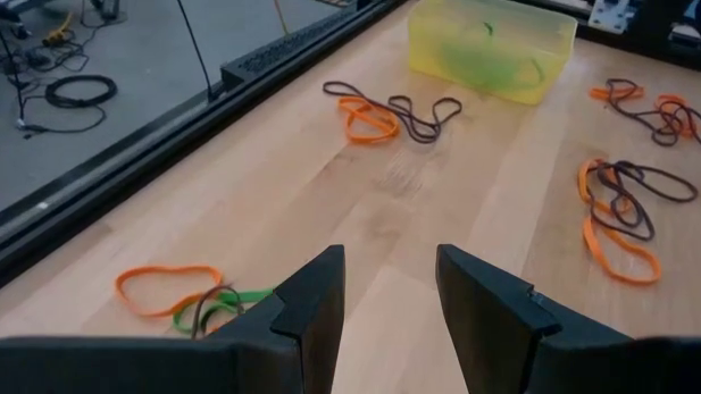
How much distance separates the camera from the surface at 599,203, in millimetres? The surface at 599,203 sits about 329 millimetres away.
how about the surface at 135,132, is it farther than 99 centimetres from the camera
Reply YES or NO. YES
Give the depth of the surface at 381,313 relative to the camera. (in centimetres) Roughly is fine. It's about 25 centimetres away.
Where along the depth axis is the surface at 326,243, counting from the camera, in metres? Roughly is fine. It's roughly 0.29 metres from the lens.
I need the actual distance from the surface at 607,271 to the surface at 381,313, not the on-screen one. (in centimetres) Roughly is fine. Around 18 centimetres, point to point.
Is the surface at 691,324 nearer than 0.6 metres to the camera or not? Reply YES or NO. YES
